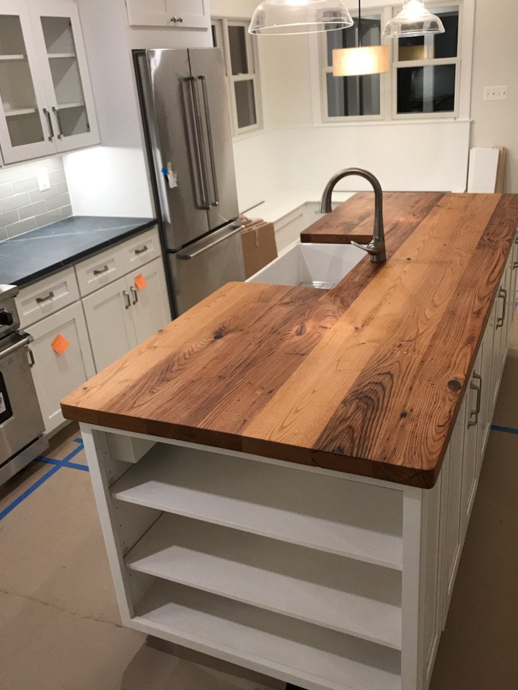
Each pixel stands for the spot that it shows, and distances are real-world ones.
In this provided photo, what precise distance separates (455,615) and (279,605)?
2.58 feet

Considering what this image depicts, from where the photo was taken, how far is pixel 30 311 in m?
2.90

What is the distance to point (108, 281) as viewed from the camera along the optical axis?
339cm

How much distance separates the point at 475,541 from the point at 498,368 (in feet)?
3.05

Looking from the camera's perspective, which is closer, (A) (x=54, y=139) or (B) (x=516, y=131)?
(A) (x=54, y=139)

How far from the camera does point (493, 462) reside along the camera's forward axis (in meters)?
2.76

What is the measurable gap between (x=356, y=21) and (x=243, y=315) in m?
5.00

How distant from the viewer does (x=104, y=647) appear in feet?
6.75

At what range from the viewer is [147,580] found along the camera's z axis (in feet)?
6.30

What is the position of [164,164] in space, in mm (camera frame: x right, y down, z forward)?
(-550, -1051, 3629)

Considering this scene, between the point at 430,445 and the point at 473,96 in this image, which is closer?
the point at 430,445

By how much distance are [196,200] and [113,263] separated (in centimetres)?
78

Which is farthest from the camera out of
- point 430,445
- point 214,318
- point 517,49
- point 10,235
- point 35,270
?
point 517,49

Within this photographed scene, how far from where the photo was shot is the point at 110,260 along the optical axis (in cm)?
339

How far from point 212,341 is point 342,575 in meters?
0.74

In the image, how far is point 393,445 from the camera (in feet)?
4.21

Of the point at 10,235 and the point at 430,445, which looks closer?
the point at 430,445

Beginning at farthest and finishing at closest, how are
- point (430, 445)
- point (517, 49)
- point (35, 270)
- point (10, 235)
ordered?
point (517, 49) > point (10, 235) > point (35, 270) > point (430, 445)

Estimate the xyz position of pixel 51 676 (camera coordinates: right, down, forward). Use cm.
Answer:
(-65, 104, 198)

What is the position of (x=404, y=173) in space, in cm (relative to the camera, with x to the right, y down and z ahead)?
(144, -170, 614)

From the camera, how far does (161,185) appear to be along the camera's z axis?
12.0 feet

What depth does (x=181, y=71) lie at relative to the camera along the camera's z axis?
11.9 ft

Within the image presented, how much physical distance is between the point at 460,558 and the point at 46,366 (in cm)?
203
